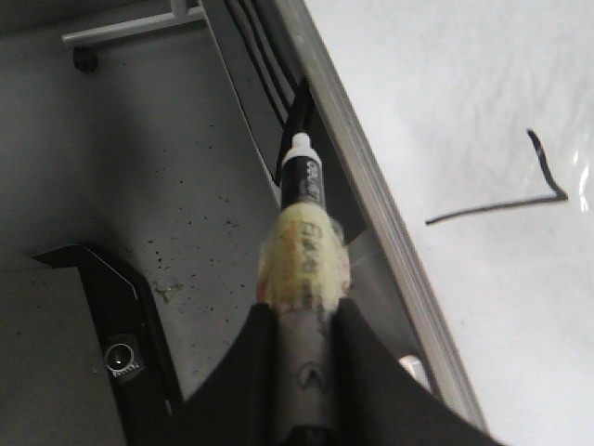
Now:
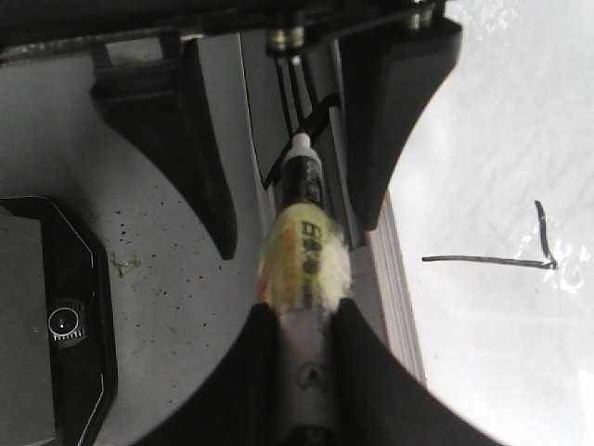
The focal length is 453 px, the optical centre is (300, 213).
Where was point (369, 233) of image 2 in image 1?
[364, 208]
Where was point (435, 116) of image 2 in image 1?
[402, 67]
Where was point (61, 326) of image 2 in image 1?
[118, 362]
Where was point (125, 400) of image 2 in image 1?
hidden
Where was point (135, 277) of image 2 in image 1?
[180, 300]
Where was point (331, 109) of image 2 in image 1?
[311, 89]
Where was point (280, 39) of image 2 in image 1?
moved
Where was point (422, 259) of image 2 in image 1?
[426, 223]
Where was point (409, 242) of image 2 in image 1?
[409, 208]
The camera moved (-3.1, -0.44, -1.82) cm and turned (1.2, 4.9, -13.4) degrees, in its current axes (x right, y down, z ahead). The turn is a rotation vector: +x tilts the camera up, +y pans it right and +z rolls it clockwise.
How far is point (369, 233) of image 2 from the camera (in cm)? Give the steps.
In image 1: (364, 208)
Lens distortion: small
Corrected for the turn = (364, 208) rotated by (-1.2, -4.9, 13.4) degrees = (324, 228)
Shift in x = 324 - 369 = -45 px
Pixels from centre = 324 - 300 = 24 px
Depth = (focal length * move right - pixels from centre * move ahead) / shift = (453 * (-3.1) - 24 * (-1.82)) / (-45) = (-1404.3 - (-43.68)) / (-45) = -1360.62 / (-45) = 30.2 cm
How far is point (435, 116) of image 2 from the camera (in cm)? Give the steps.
In image 1: (402, 67)
Lens distortion: small
Corrected for the turn = (402, 67) rotated by (-1.2, -4.9, 13.4) degrees = (391, 102)
Shift in x = 391 - 435 = -44 px
Pixels from centre = 391 - 300 = 91 px
Depth = (focal length * move right - pixels from centre * move ahead) / shift = (453 * (-3.1) - 91 * (-1.82)) / (-44) = (-1404.3 - (-165.62)) / (-44) = -1238.68 / (-44) = 28.2 cm
